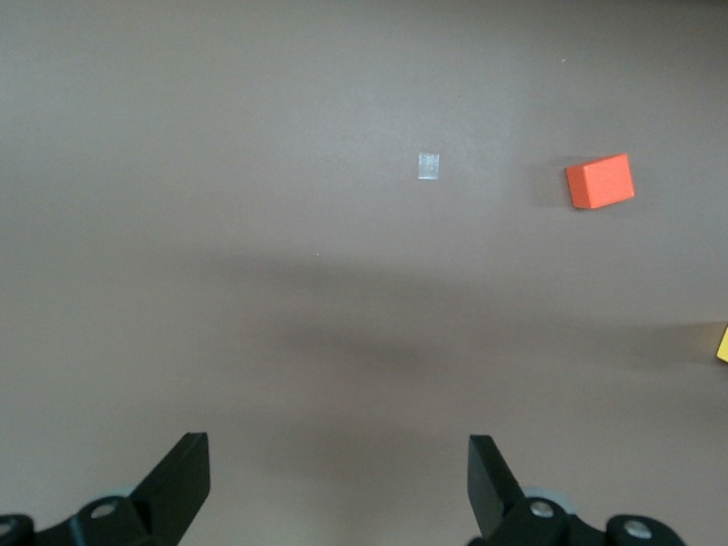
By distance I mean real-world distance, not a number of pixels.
Tell me how far it is between pixel (284, 320) and pixel (263, 226). A rough figure will do.
0.12 m.
What's the z-distance of pixel (18, 423) from the camera? A rough figure will do.
0.60 m.
How do pixel (298, 443) and pixel (159, 68) compare, which is closer to the camera?
Pixel (159, 68).
Give me the range from the camera to pixel (263, 226). A rough figure will do.
0.54 m.
What's the z-distance of pixel (284, 320) from the camera? A rough figure will do.
0.57 m.
Find the distance between pixel (617, 143) and the camera. A rough figure will do.
0.51 m.
What is the depth value of pixel (463, 461)? A rough figure will do.
0.59 m.
How far is it from pixel (617, 143) over to pixel (18, 423)? A rough figure will do.
0.85 m.
